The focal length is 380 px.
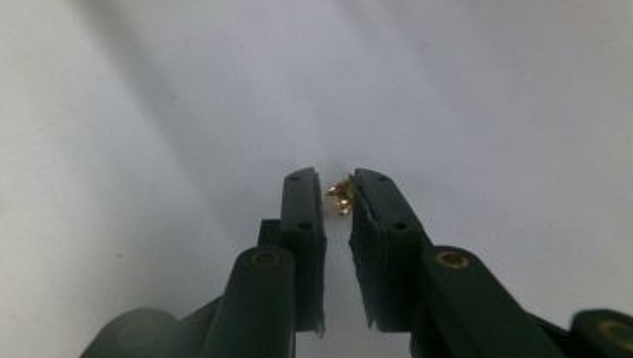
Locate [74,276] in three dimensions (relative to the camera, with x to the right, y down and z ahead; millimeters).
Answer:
(-82, 33, 123)

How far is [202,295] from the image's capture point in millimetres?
124

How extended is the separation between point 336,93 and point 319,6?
28mm

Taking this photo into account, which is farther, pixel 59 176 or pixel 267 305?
pixel 59 176

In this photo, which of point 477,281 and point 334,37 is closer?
point 477,281

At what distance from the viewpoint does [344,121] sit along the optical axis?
119 mm

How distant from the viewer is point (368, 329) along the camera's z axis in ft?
0.407

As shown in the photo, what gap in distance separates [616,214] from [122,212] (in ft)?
0.520

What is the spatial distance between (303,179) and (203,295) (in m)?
0.058

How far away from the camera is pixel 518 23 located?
0.116 meters

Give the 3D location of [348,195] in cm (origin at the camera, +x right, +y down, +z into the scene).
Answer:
(1.0, 0.5, 11.9)

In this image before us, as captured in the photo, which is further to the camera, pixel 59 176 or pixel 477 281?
pixel 59 176

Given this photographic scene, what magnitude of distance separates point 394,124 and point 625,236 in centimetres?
8.1

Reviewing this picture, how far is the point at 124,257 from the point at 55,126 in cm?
4.9

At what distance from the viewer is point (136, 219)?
12.2cm

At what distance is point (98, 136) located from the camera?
4.71 inches

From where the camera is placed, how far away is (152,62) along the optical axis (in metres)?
0.118

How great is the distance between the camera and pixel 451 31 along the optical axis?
0.382ft

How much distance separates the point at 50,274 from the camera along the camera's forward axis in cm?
12.3

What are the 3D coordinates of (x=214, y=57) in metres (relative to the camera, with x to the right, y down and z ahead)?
(-0.033, -0.039, 0.118)
